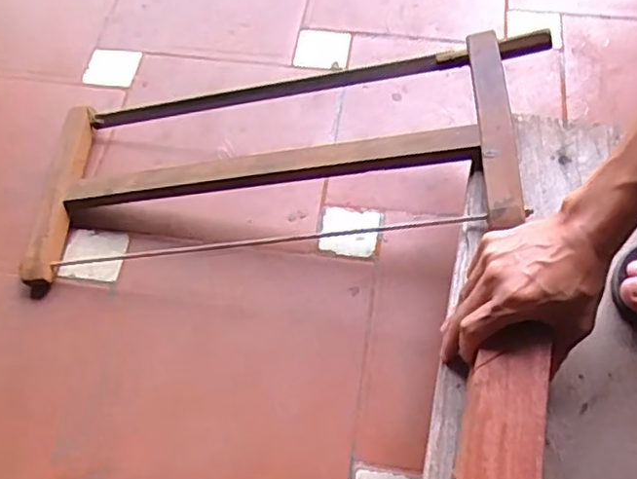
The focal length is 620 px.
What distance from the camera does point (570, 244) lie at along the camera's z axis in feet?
1.537

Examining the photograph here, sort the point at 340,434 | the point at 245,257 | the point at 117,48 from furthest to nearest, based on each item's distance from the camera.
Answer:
the point at 117,48 → the point at 245,257 → the point at 340,434

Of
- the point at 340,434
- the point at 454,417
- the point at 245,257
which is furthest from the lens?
the point at 245,257

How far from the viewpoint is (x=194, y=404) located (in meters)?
0.648

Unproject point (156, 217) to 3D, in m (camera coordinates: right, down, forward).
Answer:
(-0.195, -0.026, 0.741)

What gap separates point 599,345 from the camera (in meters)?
0.532

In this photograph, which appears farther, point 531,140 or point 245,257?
point 245,257

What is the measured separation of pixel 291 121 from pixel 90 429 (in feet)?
1.451

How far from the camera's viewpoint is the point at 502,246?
0.487m

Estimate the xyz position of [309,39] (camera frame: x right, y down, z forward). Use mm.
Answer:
(-13, -281, 864)

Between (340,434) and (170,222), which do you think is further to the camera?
(170,222)

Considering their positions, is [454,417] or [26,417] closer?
[454,417]

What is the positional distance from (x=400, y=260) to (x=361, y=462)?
0.759 ft

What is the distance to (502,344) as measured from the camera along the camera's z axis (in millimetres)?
477

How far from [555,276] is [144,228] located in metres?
0.485

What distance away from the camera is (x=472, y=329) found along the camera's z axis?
0.475 meters

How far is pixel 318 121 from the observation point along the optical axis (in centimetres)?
82.7

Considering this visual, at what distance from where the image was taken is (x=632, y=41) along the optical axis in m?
0.876

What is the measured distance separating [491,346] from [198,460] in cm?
32.6

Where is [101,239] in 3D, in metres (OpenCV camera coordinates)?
(-0.260, 0.001, 0.737)

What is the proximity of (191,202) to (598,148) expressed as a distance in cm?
44.7

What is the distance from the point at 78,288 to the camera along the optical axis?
716 millimetres

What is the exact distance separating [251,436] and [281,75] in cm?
48.3
